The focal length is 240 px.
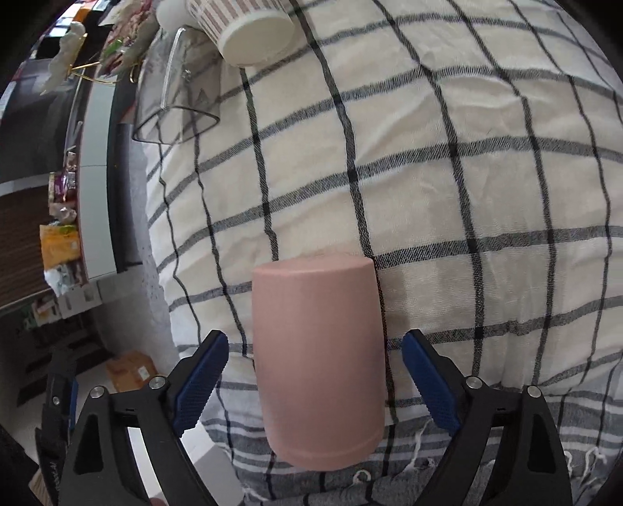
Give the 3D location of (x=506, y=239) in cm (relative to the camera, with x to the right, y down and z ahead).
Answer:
(10.2, -1.5, 9.7)

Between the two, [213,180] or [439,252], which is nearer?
[439,252]

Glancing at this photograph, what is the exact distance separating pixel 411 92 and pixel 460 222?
0.251ft

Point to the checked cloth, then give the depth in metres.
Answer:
(448, 175), 0.103 metres

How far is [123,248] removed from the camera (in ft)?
4.200

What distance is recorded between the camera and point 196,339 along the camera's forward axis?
8.58 inches

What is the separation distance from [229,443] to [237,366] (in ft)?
0.375

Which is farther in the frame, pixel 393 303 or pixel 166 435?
pixel 393 303

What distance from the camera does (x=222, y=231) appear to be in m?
0.172

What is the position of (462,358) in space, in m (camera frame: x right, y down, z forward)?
(0.090, 0.055, 0.120)

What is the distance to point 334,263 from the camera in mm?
111

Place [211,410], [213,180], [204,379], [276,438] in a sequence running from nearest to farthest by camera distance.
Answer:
[204,379] → [276,438] → [213,180] → [211,410]

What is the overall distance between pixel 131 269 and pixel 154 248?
1516 millimetres

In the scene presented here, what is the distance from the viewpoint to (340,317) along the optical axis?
0.329 ft

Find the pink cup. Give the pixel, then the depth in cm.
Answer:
(317, 357), 9.9 cm

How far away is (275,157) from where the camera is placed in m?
0.141

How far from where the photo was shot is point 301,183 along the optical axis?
0.138 meters

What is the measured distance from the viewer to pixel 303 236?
0.478ft

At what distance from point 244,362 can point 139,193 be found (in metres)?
1.380
